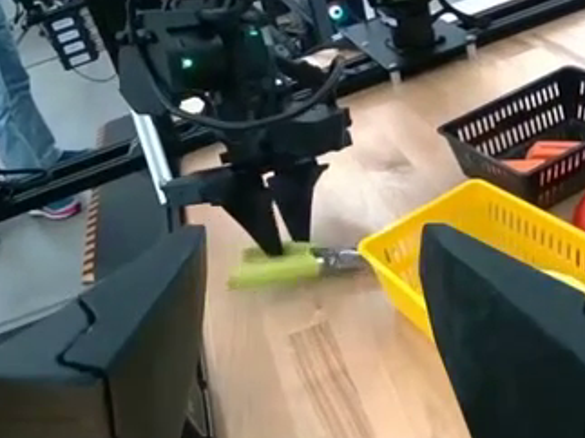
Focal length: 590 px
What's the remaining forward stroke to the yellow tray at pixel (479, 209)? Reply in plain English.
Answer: In the pointing direction, the distance still to close between the jaws and the yellow tray at pixel (479, 209) is 0.308 metres.
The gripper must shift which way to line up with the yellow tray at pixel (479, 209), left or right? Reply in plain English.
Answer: Relative to my fingers, the yellow tray at pixel (479, 209) is on my right.
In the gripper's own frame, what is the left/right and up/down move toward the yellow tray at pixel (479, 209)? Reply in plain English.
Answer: The in-plane displacement from the gripper axis to the yellow tray at pixel (479, 209) amounts to 0.152 metres to the right and 0.143 metres down.
